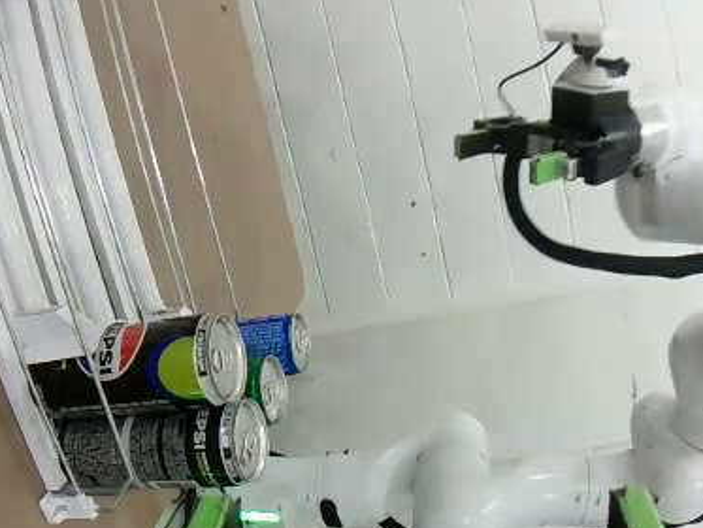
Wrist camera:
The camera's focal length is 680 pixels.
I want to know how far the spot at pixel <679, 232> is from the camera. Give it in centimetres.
It's roughly 67.1 cm from the lens.
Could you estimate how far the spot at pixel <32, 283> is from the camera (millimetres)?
About 429 mm.
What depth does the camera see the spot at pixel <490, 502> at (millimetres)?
843 mm or so.
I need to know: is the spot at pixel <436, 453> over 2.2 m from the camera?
No
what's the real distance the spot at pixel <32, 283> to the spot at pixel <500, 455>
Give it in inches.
I'd say 71.2 in.
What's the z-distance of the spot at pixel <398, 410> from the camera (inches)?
About 80.4 in.
